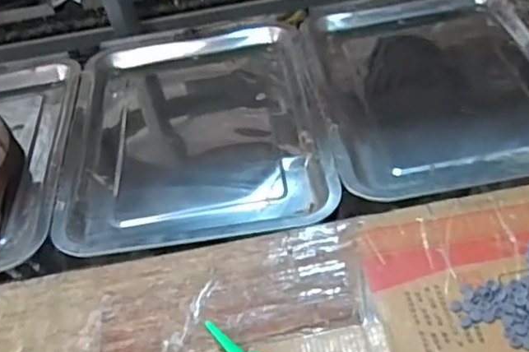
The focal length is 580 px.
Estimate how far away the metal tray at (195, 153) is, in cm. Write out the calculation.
Edge pixels: (58, 187), (341, 187)
Real span ≈ 30.3 cm
Apparent span = 341 − 58 = 283 px
Depth = focal length × real span ÷ apparent span = 580 × 30.3 ÷ 283 = 62.1 cm
